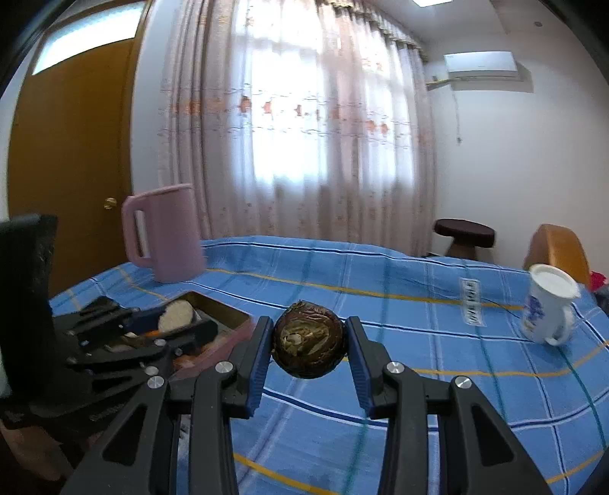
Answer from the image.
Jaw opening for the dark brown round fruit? 1.4 in
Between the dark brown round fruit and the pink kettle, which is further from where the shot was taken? The pink kettle
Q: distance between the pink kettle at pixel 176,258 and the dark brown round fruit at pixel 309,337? 18.3 in
